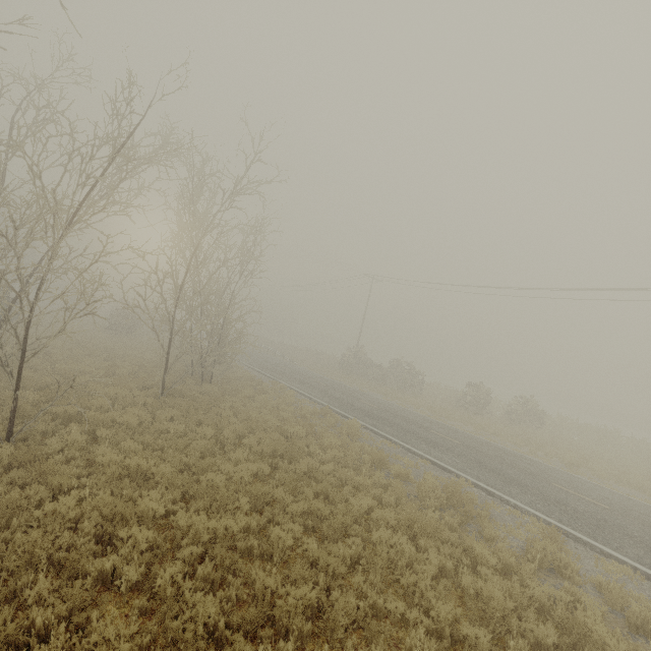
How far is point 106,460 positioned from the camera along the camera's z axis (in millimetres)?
7906

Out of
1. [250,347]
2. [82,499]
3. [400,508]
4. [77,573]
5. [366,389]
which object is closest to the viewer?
[77,573]

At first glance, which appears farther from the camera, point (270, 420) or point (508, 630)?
point (270, 420)

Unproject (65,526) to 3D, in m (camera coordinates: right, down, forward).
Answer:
(-4.68, 3.61, 5.86)

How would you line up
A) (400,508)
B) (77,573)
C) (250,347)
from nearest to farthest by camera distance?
(77,573)
(400,508)
(250,347)

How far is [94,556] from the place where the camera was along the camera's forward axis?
5555mm

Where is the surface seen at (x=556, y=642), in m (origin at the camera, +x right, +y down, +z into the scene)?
(3.91, 5.35, 5.50)

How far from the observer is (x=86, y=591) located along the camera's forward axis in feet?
14.9

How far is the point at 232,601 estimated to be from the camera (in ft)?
17.1

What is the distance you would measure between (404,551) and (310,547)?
89.7 inches

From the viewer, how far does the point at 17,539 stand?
16.1ft

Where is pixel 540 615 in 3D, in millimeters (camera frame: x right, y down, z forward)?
(4206, 5677, 6363)

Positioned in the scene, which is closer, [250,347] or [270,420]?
[270,420]

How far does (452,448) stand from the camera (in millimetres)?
15289

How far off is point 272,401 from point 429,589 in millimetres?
12003

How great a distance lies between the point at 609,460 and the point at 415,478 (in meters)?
15.5

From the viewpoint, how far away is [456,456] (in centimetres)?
1425

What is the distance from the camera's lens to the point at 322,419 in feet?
53.7

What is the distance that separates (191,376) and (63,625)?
15.6m

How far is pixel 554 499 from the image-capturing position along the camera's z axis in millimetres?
11430
